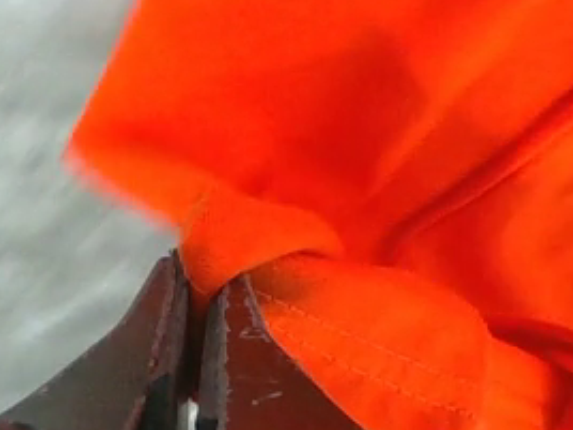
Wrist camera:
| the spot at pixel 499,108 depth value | 230 millimetres. |
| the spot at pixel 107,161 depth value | 221 millimetres. |
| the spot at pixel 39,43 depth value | 199 millimetres. |
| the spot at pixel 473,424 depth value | 163 millimetres. |
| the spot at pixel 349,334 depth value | 155 millimetres. |
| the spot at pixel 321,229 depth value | 157 millimetres. |
